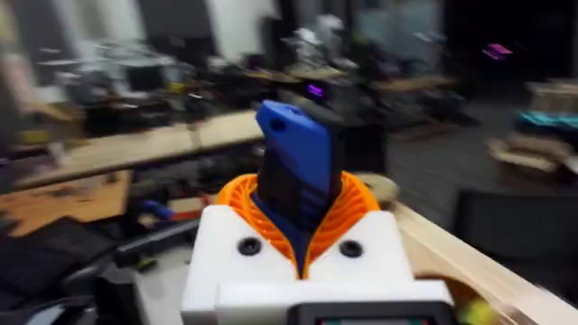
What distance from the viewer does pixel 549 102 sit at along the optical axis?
3234 millimetres

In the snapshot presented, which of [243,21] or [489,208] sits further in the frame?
[243,21]

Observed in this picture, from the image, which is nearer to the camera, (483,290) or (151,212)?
(483,290)

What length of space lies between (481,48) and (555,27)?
912 mm

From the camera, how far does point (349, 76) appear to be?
15.928ft

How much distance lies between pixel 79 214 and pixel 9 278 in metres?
0.672

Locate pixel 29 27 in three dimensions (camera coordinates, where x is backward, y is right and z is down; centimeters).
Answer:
(-411.5, -328.8, -162.8)

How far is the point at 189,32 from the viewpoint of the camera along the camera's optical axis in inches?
186.43

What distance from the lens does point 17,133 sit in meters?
2.908

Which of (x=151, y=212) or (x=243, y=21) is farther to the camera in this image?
(x=243, y=21)

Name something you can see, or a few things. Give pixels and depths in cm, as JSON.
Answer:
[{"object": "screwdriver", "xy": [293, 162], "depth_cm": 16.5}]

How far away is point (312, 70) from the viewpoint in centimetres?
522.8

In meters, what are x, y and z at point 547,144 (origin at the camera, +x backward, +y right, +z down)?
(-2.878, 2.225, -0.112)

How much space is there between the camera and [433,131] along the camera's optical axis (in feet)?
15.130

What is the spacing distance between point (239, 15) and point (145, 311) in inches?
202.07

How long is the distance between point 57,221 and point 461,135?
14.321 feet

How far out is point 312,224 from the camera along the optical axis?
0.167 metres

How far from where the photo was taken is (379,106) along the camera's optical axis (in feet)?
16.070
